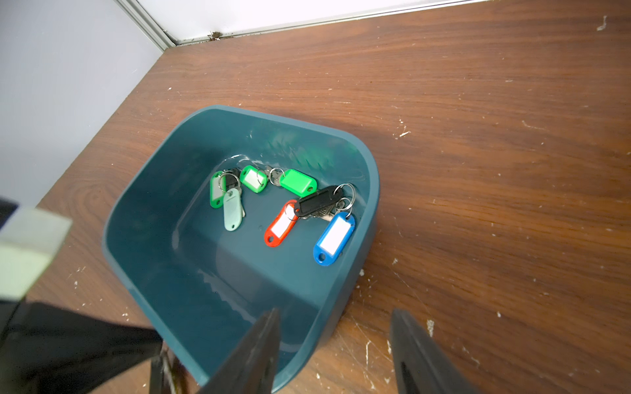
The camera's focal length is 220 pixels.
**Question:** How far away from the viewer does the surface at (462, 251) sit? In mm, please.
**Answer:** 164

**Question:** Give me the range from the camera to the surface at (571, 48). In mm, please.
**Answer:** 208

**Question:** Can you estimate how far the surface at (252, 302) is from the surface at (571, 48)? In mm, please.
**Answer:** 371

